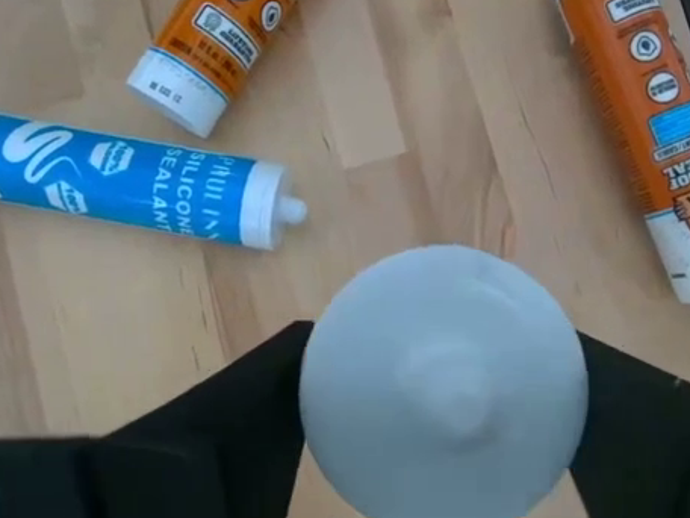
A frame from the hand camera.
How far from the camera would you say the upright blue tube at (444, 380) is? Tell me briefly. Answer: 7.4 centimetres or so.
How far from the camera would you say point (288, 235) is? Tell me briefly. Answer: 29.9 centimetres or so.
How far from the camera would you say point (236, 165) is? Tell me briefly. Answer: 25.9 centimetres or so.
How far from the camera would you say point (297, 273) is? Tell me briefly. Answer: 29.7 centimetres or so.
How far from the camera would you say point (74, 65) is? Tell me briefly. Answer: 31.0 centimetres or so.
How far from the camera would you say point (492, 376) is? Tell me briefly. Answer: 7.5 centimetres or so.
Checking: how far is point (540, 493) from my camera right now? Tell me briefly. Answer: About 7.7 centimetres.
